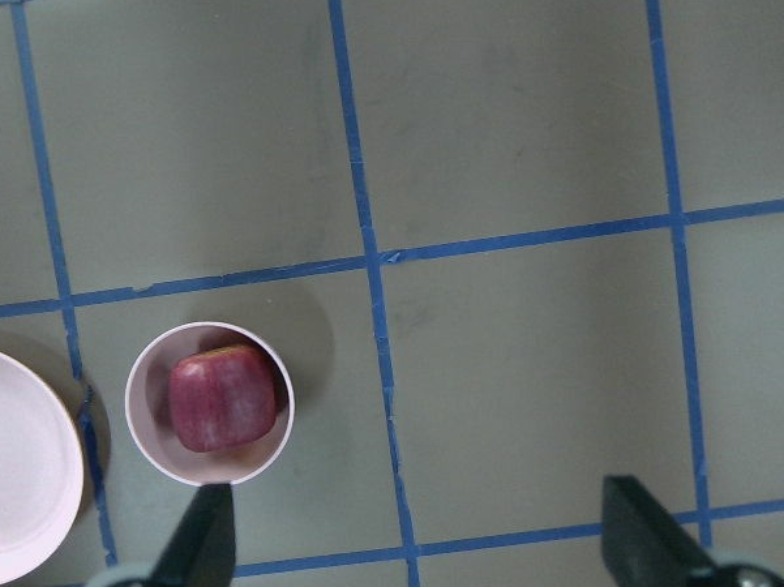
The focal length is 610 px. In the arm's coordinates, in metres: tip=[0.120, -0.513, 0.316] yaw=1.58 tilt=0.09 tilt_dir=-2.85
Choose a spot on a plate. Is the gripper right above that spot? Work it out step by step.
Plate: at (15, 444)
Going straight down, the gripper lands at: (399, 344)
Error right in the image ~ -0.307 m
Error up in the image ~ -0.073 m
Image right, in the arm's axes = (cos(yaw), sin(yaw)) = (cos(1.58), sin(1.58)) = (-0.009, 1.000)
Image up, in the arm's axes = (-sin(yaw), cos(yaw)) = (-1.000, -0.009)
Move = error right * image right + error up * image up = -0.307 * (-0.009, 1.000) + (-0.073) * (-1.000, -0.009) = (0.076, -0.306) m
Goal = tip + move = (0.120, -0.513) + (0.076, -0.306) = (0.196, -0.819) m
Length of the move = sqrt(0.076**2 + (-0.306)**2) = 0.315 m
Lined up (within 0.02 m)? 0.315 >= 0.02, so no
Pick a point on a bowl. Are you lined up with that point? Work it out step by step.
Bowl: at (238, 463)
Going straight down, the gripper lands at: (399, 344)
Error right in the image ~ -0.120 m
Error up in the image ~ -0.080 m
Image right, in the arm's axes = (cos(yaw), sin(yaw)) = (cos(1.58), sin(1.58)) = (-0.009, 1.000)
Image up, in the arm's axes = (-sin(yaw), cos(yaw)) = (-1.000, -0.009)
Move = error right * image right + error up * image up = -0.120 * (-0.009, 1.000) + (-0.080) * (-1.000, -0.009) = (0.081, -0.119) m
Goal = tip + move = (0.120, -0.513) + (0.081, -0.119) = (0.201, -0.632) m
Length of the move = sqrt(0.081**2 + (-0.119)**2) = 0.144 m
Lined up (within 0.02 m)? 0.144 >= 0.02, so no
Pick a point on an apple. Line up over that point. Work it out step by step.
Apple: at (223, 398)
Going straight down, the gripper lands at: (399, 344)
Error right in the image ~ -0.121 m
Error up in the image ~ -0.026 m
Image right, in the arm's axes = (cos(yaw), sin(yaw)) = (cos(1.58), sin(1.58)) = (-0.009, 1.000)
Image up, in the arm's axes = (-sin(yaw), cos(yaw)) = (-1.000, -0.009)
Move = error right * image right + error up * image up = -0.121 * (-0.009, 1.000) + (-0.026) * (-1.000, -0.009) = (0.027, -0.121) m
Goal = tip + move = (0.120, -0.513) + (0.027, -0.121) = (0.147, -0.634) m
Length of the move = sqrt(0.027**2 + (-0.121)**2) = 0.124 m
Lined up before moving (within 0.02 m)? 0.124 >= 0.02, so no
